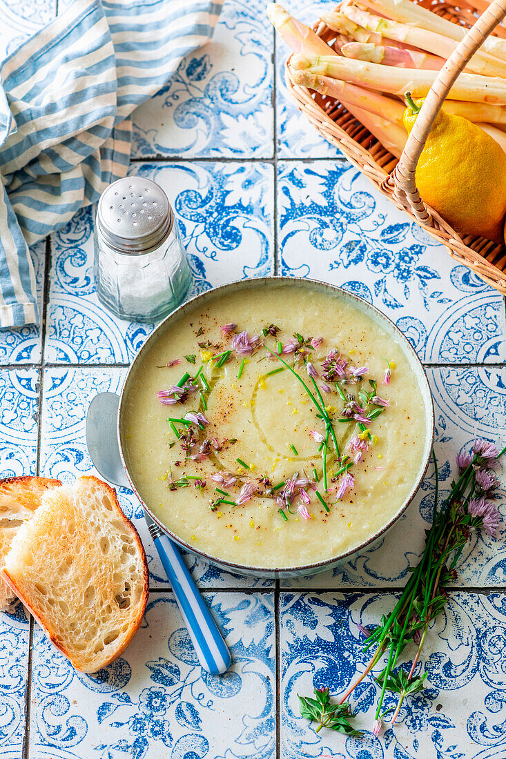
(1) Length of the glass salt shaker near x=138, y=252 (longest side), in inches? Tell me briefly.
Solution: Roughly 3.6 in.
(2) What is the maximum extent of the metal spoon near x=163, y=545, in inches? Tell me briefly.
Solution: Somewhere around 7.4 in.
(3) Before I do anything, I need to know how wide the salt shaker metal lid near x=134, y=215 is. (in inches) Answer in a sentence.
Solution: I'd say 1.8 in.
